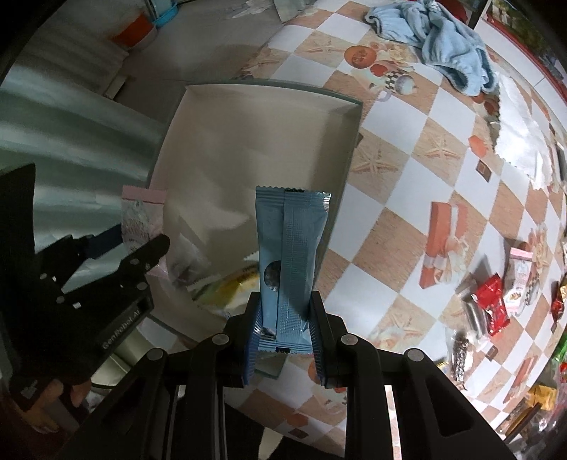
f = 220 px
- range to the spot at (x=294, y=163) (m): 0.207
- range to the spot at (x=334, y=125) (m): 0.198
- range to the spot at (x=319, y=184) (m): 0.203
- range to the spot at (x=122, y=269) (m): 0.112
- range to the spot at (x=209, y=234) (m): 0.221
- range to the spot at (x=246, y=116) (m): 0.212
